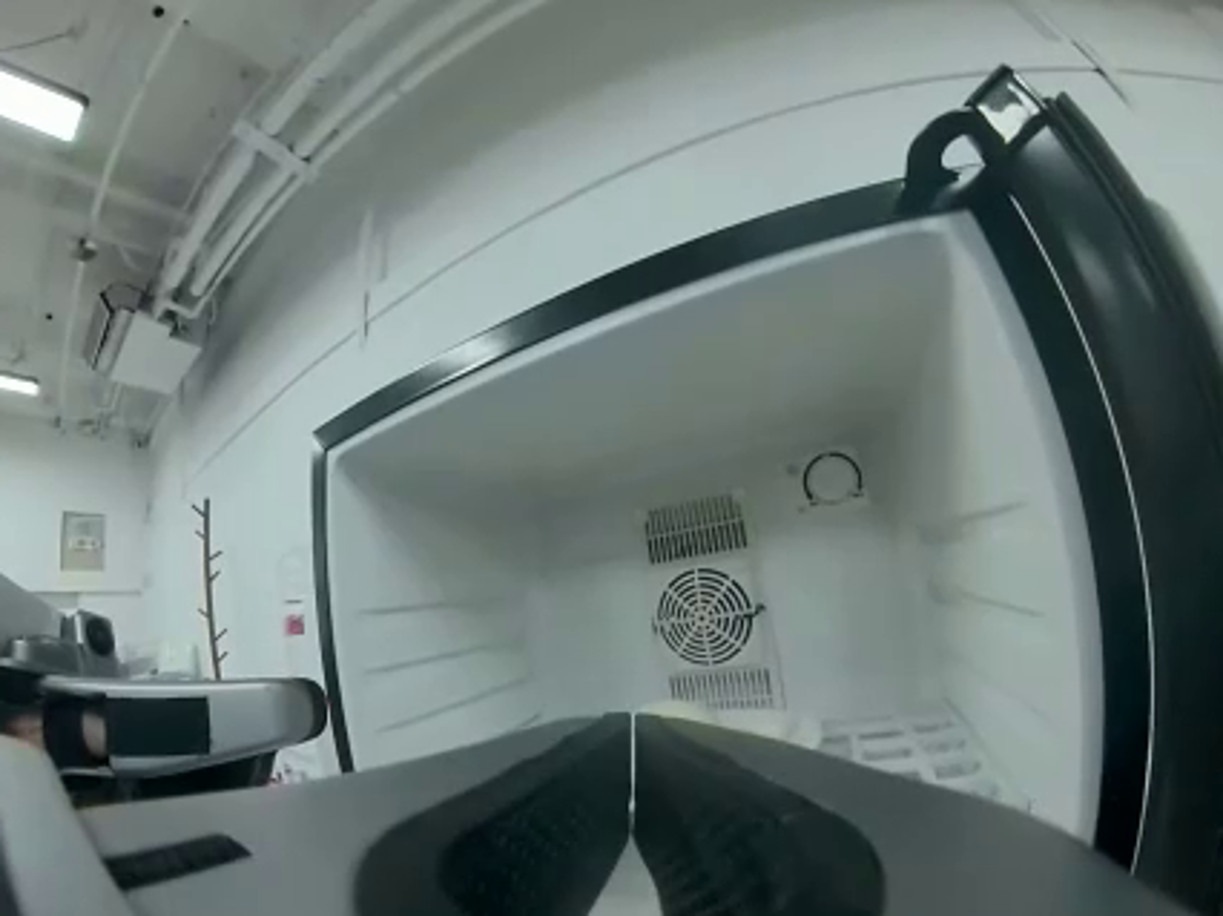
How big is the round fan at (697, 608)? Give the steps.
Actual span ≈ 7.8 cm
Edges: (672, 583), (739, 650)
Span in the image = √((739 − 672)² + (650 − 583)²) = 95 px
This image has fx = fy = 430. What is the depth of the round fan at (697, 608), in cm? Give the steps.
Depth = focal length × actual span ÷ span in the image = 430 × 7.8 ÷ 95 = 35.3 cm
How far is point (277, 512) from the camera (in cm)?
148.9
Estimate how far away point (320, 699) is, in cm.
13.3
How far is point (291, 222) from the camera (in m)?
1.742
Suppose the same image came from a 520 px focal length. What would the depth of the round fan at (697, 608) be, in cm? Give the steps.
Depth = focal length × actual span ÷ span in the image = 520 × 7.8 ÷ 95 = 42.7 cm
